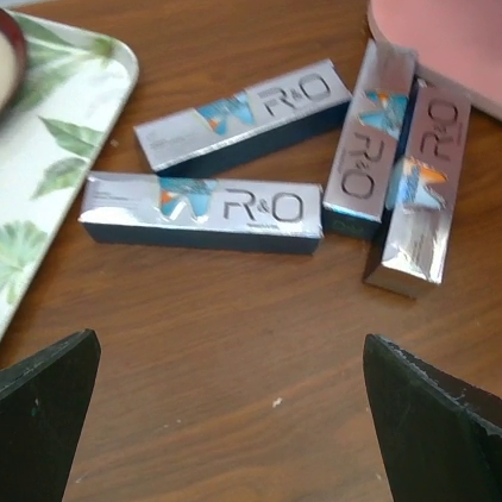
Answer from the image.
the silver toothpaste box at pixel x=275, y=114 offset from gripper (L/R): right by 0.028 m
